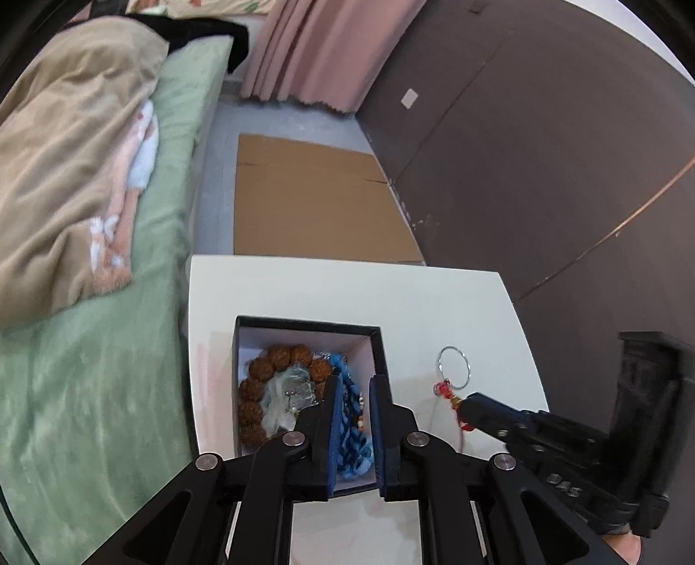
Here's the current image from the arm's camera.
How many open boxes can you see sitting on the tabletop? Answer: There is one open box on the tabletop.
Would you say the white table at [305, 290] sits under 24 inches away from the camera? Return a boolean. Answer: True
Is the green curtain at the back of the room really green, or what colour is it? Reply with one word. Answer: Pink
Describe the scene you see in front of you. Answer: A white table stands in a room beside a bed with a green sheet and a beige blanket. On the table are an open box holding brown beads and a braided blue item, and a metal ring with red and yellow parts. Behind the table, a flat piece of cardboard lies on the floor near a pink curtain and a dark wall.
